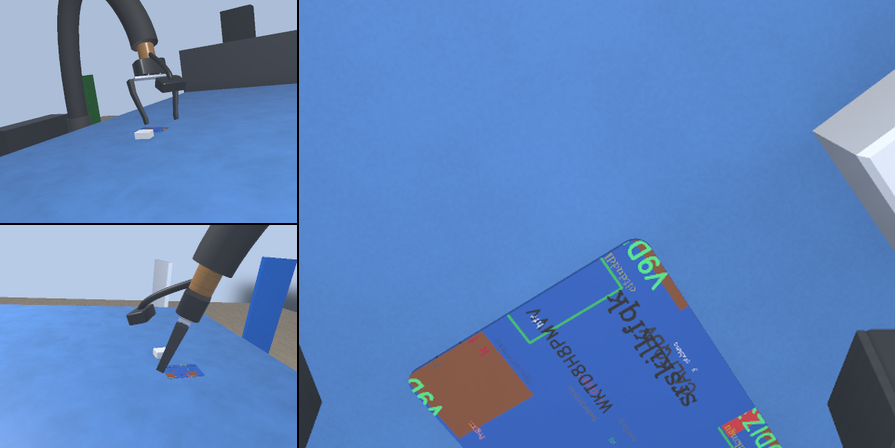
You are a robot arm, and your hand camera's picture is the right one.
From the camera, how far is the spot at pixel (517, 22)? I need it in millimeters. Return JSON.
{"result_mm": 103}
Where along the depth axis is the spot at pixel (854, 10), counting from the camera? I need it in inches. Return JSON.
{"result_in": 4.2}
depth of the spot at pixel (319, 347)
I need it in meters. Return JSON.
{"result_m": 0.120}
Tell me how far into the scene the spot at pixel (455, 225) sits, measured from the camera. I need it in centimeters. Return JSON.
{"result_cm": 11.4}
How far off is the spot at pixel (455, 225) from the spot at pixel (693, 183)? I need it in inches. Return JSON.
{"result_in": 1.7}
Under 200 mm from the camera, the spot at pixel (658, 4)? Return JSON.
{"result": true}
